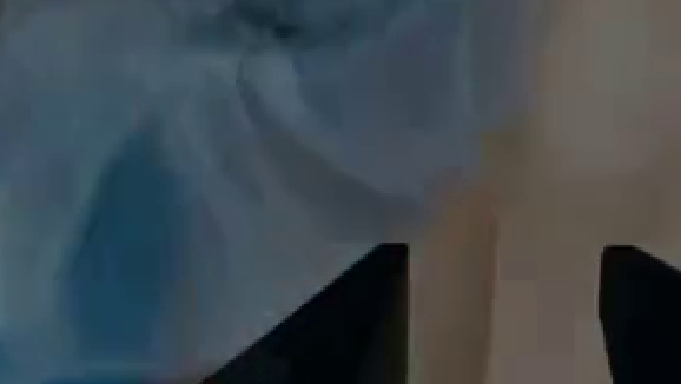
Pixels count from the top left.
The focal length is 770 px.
Q1. please estimate depth for the spot at pixel (78, 265)
Use cm.
A1. 20.7 cm.

Q2. What's the spatial distance between the spot at pixel (663, 354) and the spot at pixel (78, 265)? Use cm.
A2. 16.3 cm.

Q3. Which of the spot at pixel (594, 78) or the spot at pixel (578, 354) is the shorter distance from the camera?
A3. The spot at pixel (578, 354).

Q4. Along the viewing direction, how far away is the spot at pixel (569, 121)? Use cm.
A4. 23.7 cm.

Q5. Estimate the distance from the camera to the spot at pixel (668, 17). Use cm.
A5. 24.0 cm.

Q6. Pick the nearer of the spot at pixel (547, 224) and the spot at pixel (663, 354).
A6. The spot at pixel (663, 354).

